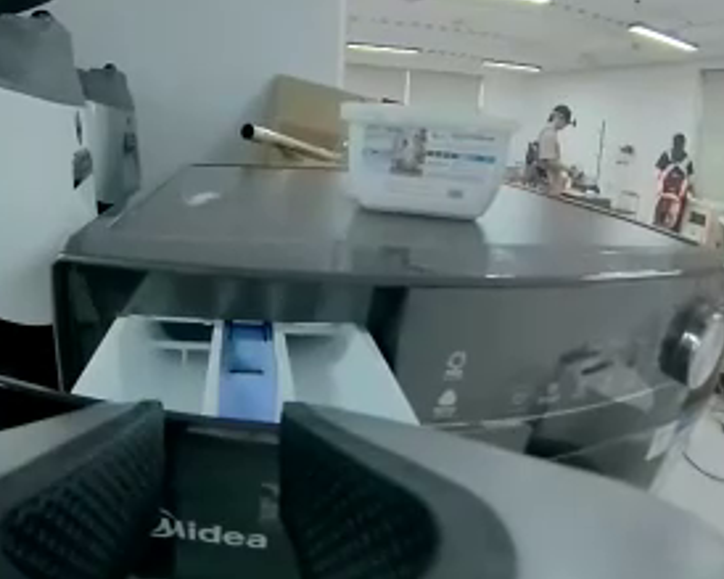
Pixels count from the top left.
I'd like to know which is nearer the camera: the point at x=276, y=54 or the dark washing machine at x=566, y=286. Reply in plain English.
Of the point at x=276, y=54 and the dark washing machine at x=566, y=286, the camera is closer to the dark washing machine at x=566, y=286.
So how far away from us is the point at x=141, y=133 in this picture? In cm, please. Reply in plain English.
The range from the camera to the point at x=141, y=133 is 131.3 cm.
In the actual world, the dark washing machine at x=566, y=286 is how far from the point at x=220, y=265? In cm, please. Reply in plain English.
Taking depth into account, the dark washing machine at x=566, y=286 and the point at x=220, y=265 are 21.2 cm apart.
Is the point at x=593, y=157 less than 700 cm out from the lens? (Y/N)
Y
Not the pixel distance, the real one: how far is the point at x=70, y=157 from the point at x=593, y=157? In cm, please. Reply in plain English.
As the crow flies, the point at x=70, y=157 to the point at x=593, y=157 is 562.7 cm.
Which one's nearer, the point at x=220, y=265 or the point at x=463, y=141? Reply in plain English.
In the comparison between the point at x=220, y=265 and the point at x=463, y=141, the closer to the camera is the point at x=220, y=265.
